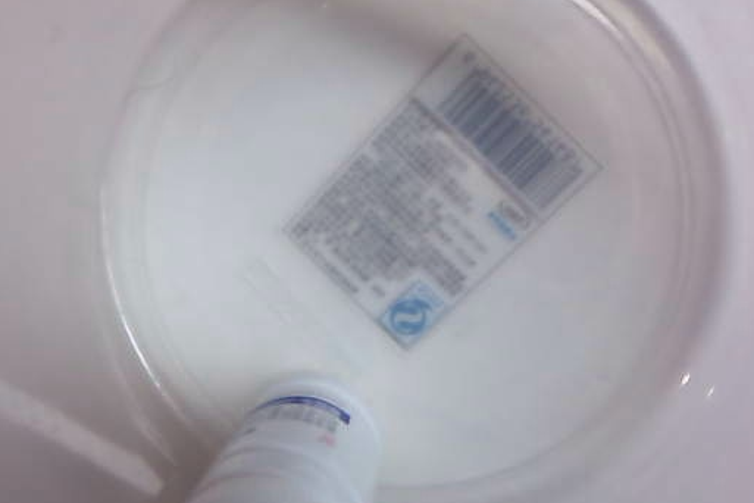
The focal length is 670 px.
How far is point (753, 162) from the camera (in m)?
0.143
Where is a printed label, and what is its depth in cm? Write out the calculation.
Pixel: (468, 168)
Edges: (347, 292), (531, 102)
Apparent size = √((531 − 347)² + (292 − 102)²) = 264 px
Physical size ≈ 5.9 cm
Distance = focal length × physical size / apparent size = 670 × 5.9 / 264 = 15.0 cm
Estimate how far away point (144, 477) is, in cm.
17.8
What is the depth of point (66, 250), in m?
0.169
